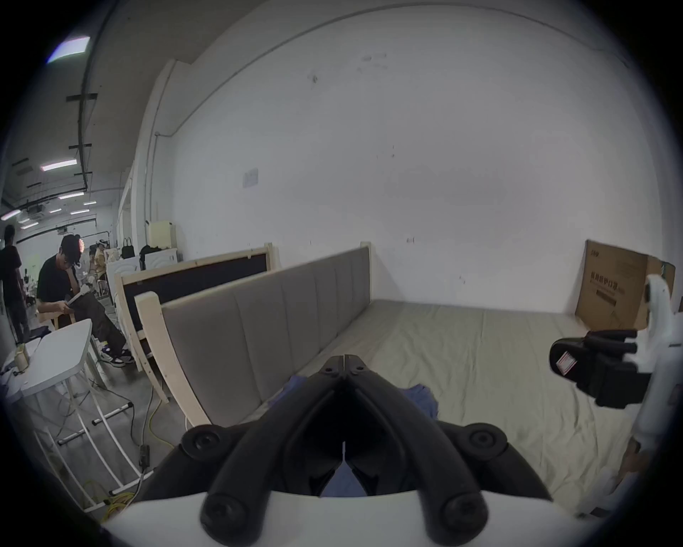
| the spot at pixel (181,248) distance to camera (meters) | 2.564 |
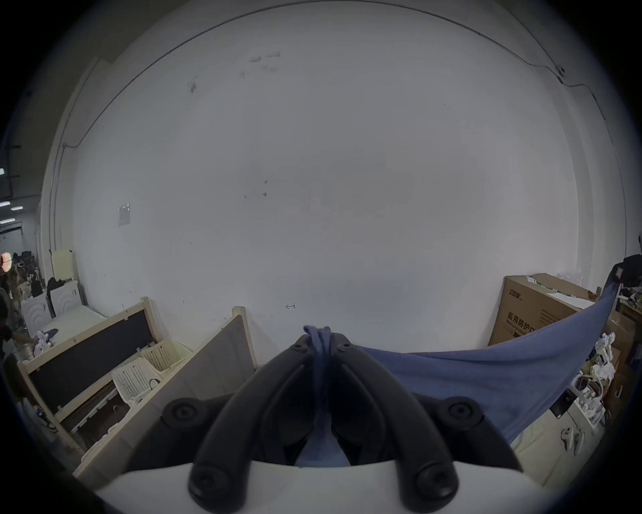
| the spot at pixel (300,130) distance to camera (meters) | 0.747 |
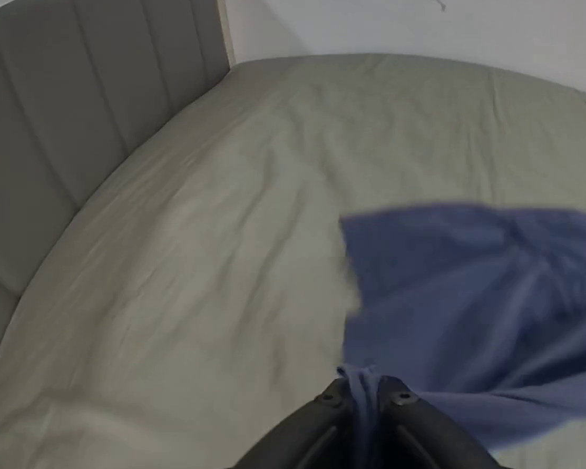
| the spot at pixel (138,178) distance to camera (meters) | 0.414 |
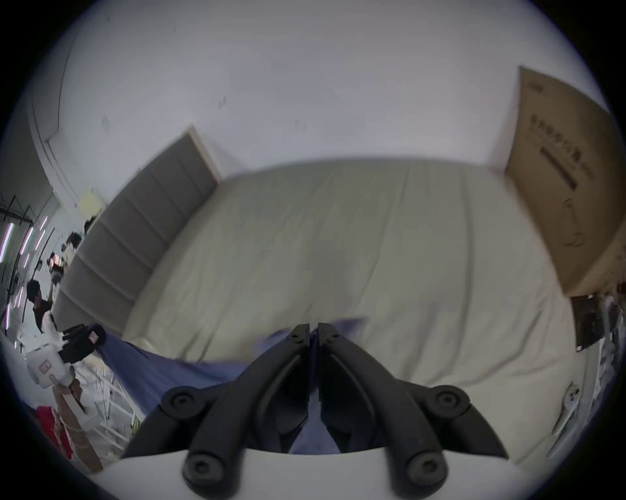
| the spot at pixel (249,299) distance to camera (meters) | 0.414 |
